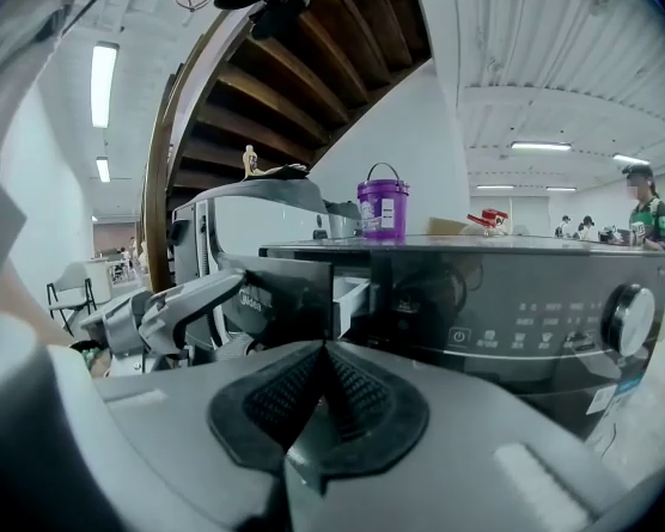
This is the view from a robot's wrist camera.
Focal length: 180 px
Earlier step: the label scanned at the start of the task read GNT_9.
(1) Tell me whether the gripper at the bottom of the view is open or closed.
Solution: The gripper looks closed, with its two dark pads meeting at the tips.
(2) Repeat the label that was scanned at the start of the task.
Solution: The label scanned at the start was GNT_9.
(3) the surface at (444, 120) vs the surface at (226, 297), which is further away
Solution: The surface at (444, 120).
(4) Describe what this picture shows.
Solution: A wide-angle wrist view shows a gripper in front of a dark washing machine with its detergent drawer pulled out, a purple bucket on top, a wooden staircase behind, and people in the background of a bright white room.
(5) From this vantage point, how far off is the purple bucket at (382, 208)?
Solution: 50.4 centimeters.
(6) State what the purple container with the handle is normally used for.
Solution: It is a bucket, normally used for holding or carrying things.
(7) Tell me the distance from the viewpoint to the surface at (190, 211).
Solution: 56.2 centimeters.
